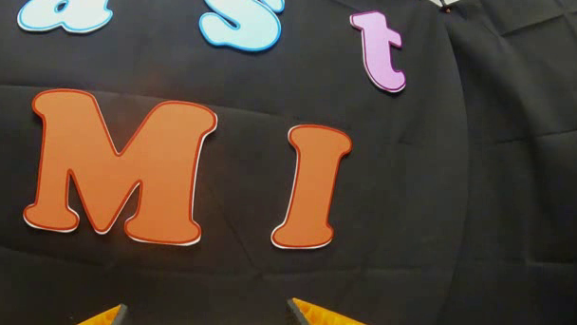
How far does the spot at pixel (33, 60) lie from the point of view of this shot?
42.5 cm
From the camera, how far is the spot at pixel (400, 314)?
82.3 cm
Say whether the spot at pixel (240, 143) sits closer to the lens than the spot at pixel (380, 152) does.
yes
Let me know the depth of the spot at pixel (366, 270).
75.2 cm
How far does the spot at pixel (173, 123) lie from the point of view of this shot?
54.4 cm
